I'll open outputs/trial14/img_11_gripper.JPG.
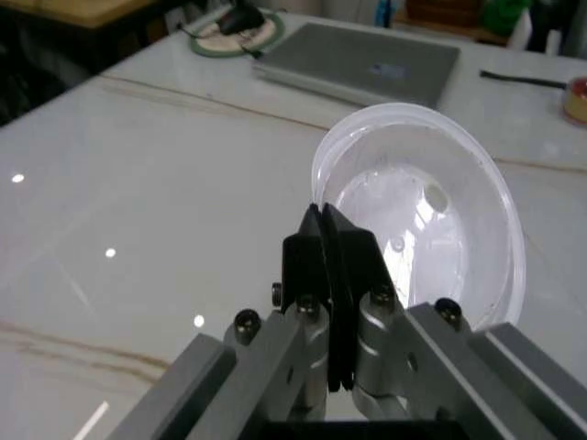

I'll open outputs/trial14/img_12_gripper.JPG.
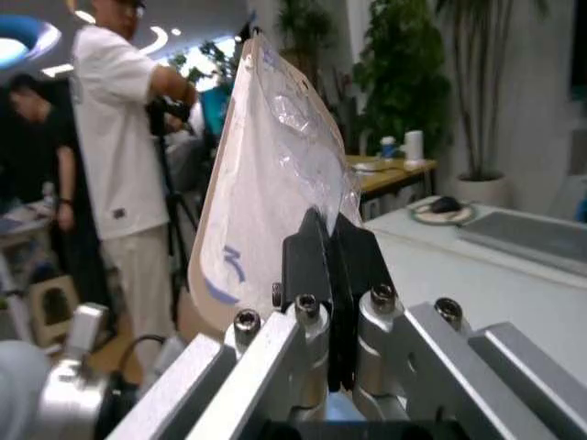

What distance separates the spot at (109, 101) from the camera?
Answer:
117.8 centimeters.
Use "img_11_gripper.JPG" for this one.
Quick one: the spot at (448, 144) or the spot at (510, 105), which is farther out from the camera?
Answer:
The spot at (510, 105).
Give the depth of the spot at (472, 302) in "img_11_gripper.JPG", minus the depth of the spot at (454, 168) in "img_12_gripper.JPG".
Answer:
-257.3 centimeters.
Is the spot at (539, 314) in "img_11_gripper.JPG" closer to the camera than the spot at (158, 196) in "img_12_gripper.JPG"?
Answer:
Yep.
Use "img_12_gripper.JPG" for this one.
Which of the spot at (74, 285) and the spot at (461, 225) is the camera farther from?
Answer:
The spot at (74, 285).
